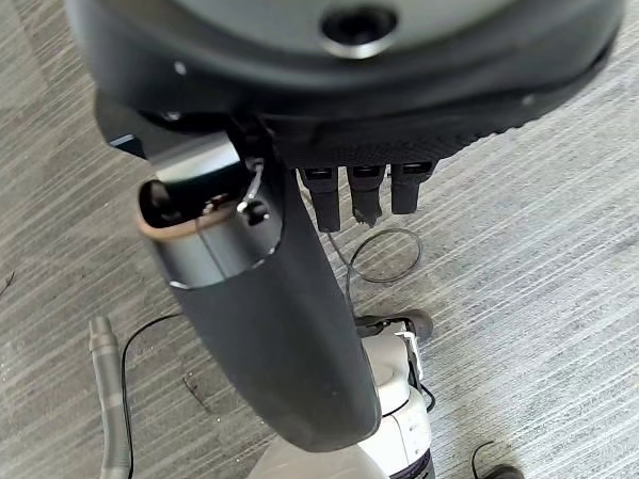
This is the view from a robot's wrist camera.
(1) what depth is the spot at (x=374, y=413) at
In centimetres, please. Digits only.
Solution: 10.1
(2) Is it the case that the spot at (x=493, y=397) is closer to the camera than the spot at (x=161, y=465)?
Solution: yes
(3) How far from the spot at (x=493, y=174) is the spot at (x=521, y=216)? In centimetres, please. Digits only.
Solution: 9.0
(4) Work out how far the spot at (x=493, y=349) is from the camera's viewpoint. In centimetres, please. Digits only.
Solution: 56.6
(5) I'm wondering how far the spot at (x=609, y=91) is from the spot at (x=493, y=397). In centimetres, please. Digits only.
Solution: 58.4
(6) distance the spot at (x=493, y=349) and the spot at (x=374, y=413)
In centimetres, please. Digits only.
Solution: 56.5
(7) Estimate the camera's range to the spot at (x=521, y=216). In centimetres, please. Digits only.
Solution: 58.2
